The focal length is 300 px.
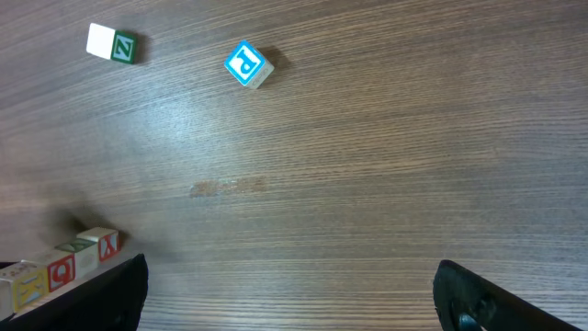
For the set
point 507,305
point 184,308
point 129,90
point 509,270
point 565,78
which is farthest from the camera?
point 184,308

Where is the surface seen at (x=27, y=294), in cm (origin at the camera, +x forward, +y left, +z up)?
(26.0, 23.3, -11.4)

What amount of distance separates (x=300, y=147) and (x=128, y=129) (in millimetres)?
201

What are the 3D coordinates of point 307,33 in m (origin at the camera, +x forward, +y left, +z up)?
(0.280, -0.015, 0.123)

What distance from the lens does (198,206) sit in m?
0.33

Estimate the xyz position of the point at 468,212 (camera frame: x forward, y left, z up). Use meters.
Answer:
(0.269, -0.161, -0.044)

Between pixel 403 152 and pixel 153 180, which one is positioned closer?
pixel 403 152

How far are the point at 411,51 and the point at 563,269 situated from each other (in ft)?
0.76

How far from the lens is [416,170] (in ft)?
0.90

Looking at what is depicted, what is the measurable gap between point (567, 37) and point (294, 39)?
0.22 metres

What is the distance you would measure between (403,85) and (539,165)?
0.13 meters

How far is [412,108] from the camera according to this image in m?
0.27

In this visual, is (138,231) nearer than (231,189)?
No

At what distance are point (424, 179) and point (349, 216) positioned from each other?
0.256ft

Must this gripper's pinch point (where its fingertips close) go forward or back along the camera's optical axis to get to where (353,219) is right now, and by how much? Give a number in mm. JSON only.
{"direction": "forward", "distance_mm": 199}

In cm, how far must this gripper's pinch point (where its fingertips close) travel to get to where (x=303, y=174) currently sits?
20.6

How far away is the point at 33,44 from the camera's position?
35.2cm

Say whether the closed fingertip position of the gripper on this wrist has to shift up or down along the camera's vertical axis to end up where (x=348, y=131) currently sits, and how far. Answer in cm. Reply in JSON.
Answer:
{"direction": "up", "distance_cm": 6.6}

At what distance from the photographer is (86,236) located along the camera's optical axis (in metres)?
0.34

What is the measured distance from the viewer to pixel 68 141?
14.16 inches

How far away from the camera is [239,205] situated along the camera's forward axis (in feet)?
1.05

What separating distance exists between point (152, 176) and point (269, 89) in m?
0.17

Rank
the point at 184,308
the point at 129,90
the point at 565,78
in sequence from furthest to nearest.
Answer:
1. the point at 184,308
2. the point at 129,90
3. the point at 565,78

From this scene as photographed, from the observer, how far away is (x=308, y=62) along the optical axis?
0.928 ft

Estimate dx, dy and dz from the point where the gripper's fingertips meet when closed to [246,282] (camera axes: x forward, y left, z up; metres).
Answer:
(0.235, 0.049, -0.096)

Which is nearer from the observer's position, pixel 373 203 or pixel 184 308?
pixel 373 203

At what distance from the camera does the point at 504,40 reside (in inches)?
9.62
